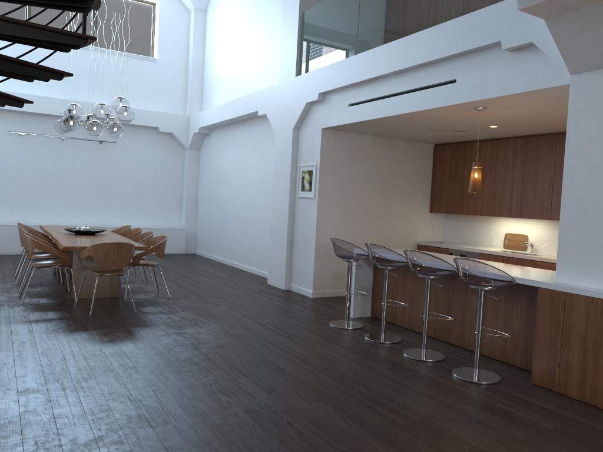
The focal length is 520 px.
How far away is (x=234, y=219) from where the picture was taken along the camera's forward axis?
10878 millimetres

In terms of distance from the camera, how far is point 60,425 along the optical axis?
3.10 meters

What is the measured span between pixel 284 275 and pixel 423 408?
4785mm

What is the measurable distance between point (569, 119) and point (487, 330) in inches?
82.2

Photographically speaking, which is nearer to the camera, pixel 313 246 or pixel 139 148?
pixel 313 246

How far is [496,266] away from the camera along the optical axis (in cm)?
523

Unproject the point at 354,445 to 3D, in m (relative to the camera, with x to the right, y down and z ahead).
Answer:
(0.31, 1.28, 3.04)

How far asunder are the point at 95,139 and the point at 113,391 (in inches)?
371

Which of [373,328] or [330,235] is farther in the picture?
[330,235]

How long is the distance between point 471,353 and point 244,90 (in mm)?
7295

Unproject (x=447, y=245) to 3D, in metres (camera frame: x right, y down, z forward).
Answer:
(2.27, 0.31, 8.14)

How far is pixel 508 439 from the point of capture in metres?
3.24

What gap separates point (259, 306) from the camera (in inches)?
270

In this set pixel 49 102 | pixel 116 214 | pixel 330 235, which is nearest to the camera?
pixel 330 235

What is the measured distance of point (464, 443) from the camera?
3.15 metres

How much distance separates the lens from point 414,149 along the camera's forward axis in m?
8.57

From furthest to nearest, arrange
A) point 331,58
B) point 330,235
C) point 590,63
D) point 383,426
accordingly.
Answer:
point 330,235 → point 331,58 → point 590,63 → point 383,426

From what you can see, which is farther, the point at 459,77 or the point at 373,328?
the point at 373,328

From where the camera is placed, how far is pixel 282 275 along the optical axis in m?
8.35

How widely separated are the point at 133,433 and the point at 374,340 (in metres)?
2.93

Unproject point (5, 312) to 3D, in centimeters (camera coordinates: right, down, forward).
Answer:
(-329, 96, 580)

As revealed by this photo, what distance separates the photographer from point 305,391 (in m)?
3.87

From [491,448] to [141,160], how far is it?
10935mm
